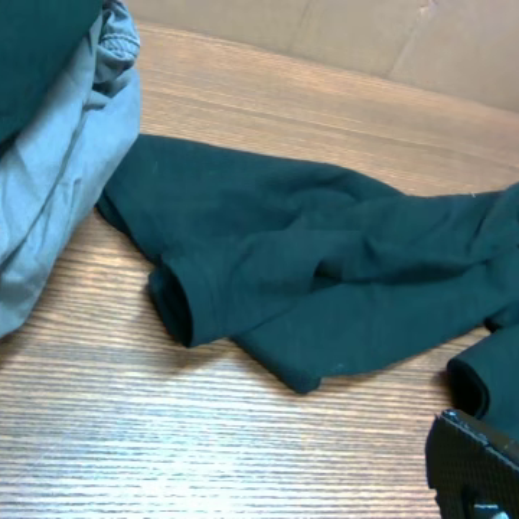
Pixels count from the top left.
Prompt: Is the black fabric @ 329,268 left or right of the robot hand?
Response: right

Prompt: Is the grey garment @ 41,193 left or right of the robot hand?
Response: left

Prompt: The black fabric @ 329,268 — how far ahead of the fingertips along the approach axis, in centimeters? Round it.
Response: 21 cm

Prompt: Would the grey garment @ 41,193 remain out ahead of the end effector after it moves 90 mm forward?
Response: yes

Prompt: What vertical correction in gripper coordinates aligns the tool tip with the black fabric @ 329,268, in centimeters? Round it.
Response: 7 cm down

